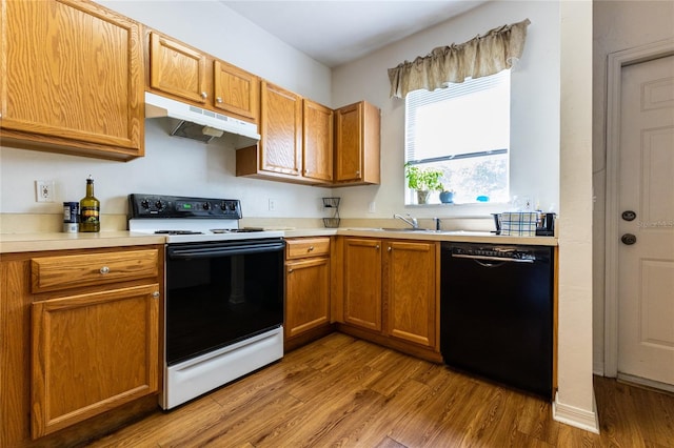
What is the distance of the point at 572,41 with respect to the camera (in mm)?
1509

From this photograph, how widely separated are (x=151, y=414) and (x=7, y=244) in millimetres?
1029

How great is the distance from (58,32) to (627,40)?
3.16m

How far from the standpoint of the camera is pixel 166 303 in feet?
5.16

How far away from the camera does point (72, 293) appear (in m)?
1.28

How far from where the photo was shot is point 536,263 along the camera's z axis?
5.48ft

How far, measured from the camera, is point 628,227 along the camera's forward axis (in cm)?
191

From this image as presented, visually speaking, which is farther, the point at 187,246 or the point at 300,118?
the point at 300,118

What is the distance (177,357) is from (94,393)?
13.8 inches

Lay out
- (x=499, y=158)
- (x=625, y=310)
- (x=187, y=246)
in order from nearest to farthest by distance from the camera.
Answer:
1. (x=187, y=246)
2. (x=625, y=310)
3. (x=499, y=158)

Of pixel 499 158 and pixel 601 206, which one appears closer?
pixel 601 206

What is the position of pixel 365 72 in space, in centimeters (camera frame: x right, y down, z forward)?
(31, -160, 323)

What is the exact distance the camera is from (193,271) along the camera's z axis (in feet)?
5.48

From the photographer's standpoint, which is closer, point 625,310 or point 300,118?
point 625,310

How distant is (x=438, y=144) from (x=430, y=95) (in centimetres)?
47

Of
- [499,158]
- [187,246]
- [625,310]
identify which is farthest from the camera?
[499,158]

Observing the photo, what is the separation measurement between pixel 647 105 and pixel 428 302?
5.88 ft

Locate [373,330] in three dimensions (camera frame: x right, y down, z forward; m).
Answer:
(0.29, 0.84, 2.41)

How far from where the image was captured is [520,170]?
7.61ft

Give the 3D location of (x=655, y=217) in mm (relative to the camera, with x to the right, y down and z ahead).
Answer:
(1901, -41, 1828)

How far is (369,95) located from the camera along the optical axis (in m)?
3.20

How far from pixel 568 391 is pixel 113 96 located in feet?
9.25

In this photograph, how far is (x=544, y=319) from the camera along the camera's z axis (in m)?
1.65
